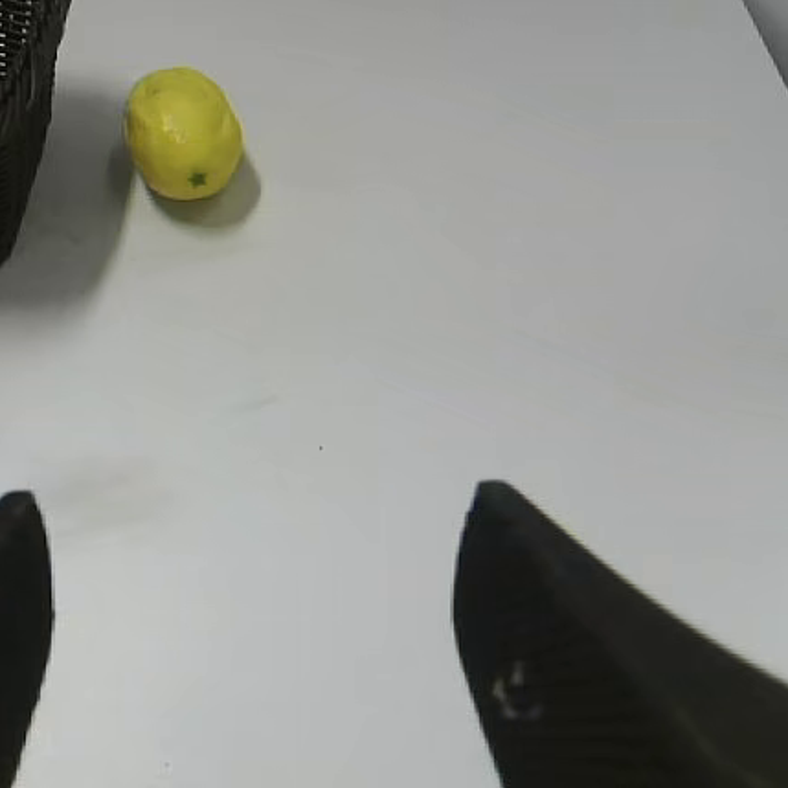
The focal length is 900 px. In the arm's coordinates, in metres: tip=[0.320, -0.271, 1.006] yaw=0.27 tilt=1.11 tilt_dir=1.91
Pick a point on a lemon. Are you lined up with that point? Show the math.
Lemon: pixel (184, 133)
Going straight down, the gripper lands: below the picture
Gap right in the picture ≈ -0.056 m
Gap up in the picture ≈ 0.341 m
Picture right, in the arm's axes = (cos(yaw), sin(yaw)) = (cos(0.27), sin(0.27)) = (0.964, 0.267)
Picture up, in the arm's axes = (-sin(yaw), cos(yaw)) = (-0.267, 0.964)
Move = gap right × picture right + gap up × picture up = -0.056 × (0.964, 0.267) + 0.341 × (-0.267, 0.964) = (-0.145, 0.314) m
Target = tip + move = (0.320, -0.271) + (-0.145, 0.314) = (0.175, 0.043) m
Length of the move = √((-0.145)² + 0.314²) = 0.346 m
Lined up (within 0.02 m)? 0.346 ≥ 0.02, so no
